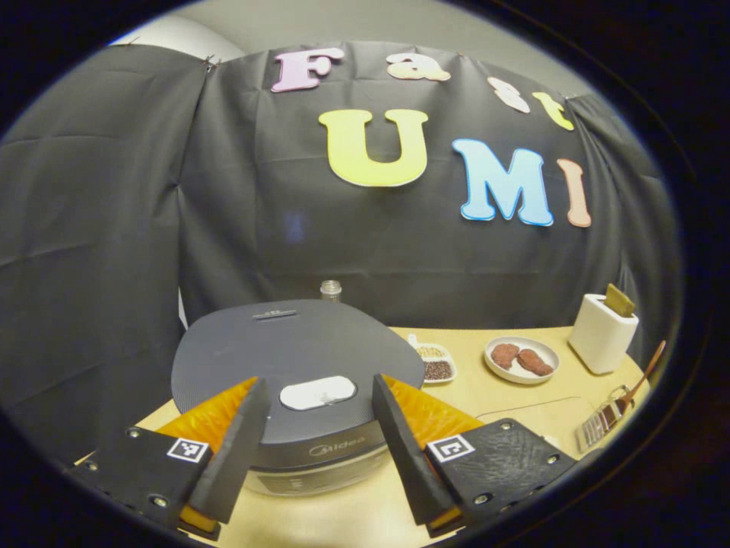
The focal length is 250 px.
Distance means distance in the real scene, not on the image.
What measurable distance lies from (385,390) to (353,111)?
88.4cm

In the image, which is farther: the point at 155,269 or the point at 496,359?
the point at 155,269

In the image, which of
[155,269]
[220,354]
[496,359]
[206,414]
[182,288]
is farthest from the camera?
[182,288]

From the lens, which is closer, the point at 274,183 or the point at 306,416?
the point at 306,416

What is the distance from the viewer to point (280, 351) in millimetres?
208

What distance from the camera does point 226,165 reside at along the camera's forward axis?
0.691m

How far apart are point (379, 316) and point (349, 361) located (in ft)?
1.929

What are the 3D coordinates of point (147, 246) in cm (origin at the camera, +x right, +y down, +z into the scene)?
(-71.8, -11.2, 56.5)

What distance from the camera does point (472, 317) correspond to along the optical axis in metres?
0.779

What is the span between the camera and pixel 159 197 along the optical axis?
59.1 cm

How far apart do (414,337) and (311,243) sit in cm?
44.5

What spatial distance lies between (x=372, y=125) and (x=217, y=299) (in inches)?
35.55

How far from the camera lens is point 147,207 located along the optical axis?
0.551 meters

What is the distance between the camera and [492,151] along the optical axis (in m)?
0.661

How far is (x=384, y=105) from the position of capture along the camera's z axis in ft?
2.142

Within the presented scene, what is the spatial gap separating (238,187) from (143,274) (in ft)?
1.578

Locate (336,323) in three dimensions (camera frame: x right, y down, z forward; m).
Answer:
(-0.031, 0.065, 0.270)

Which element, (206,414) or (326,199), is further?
(326,199)

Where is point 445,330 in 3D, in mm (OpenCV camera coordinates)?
(246, 189, 687)

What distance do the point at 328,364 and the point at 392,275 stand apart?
1.894 feet

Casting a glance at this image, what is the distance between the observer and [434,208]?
0.710 meters

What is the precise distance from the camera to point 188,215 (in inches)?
27.89

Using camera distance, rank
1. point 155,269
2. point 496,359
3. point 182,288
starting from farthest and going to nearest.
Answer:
1. point 182,288
2. point 155,269
3. point 496,359
